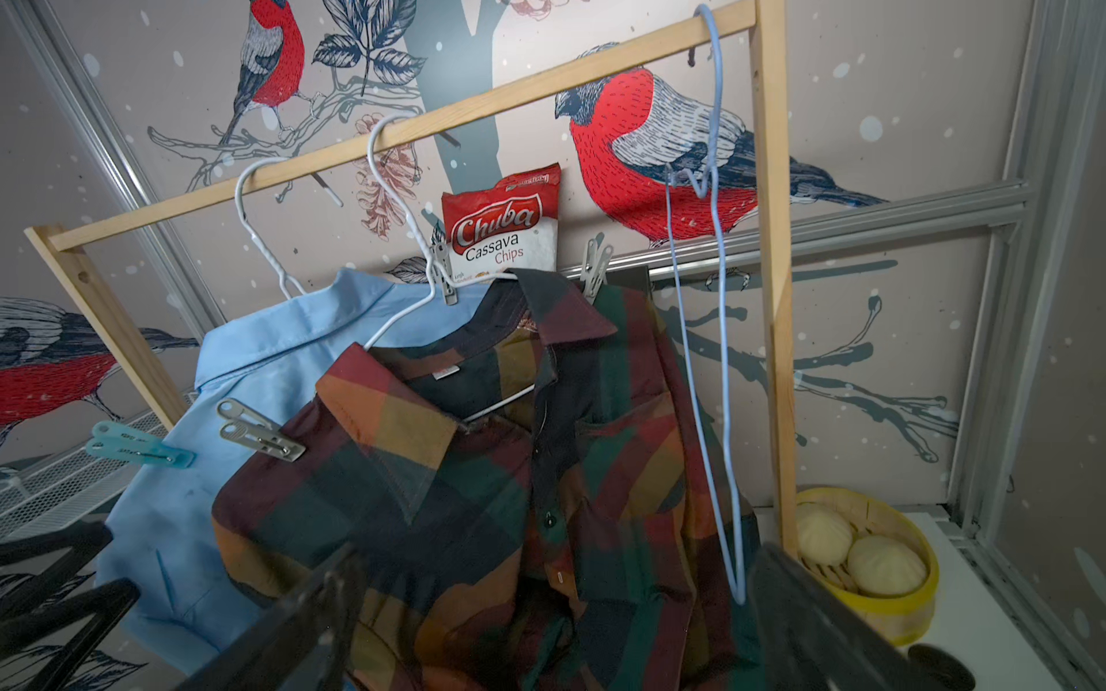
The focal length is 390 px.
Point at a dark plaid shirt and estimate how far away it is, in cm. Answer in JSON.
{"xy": [527, 524], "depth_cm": 38.3}
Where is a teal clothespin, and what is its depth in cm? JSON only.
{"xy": [117, 442], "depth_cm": 26.2}
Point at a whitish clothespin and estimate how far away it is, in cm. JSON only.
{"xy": [251, 430], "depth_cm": 23.9}
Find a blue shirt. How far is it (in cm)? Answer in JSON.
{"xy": [266, 356], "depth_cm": 30.0}
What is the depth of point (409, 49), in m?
0.514
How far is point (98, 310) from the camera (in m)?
0.365
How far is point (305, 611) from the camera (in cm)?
7.4
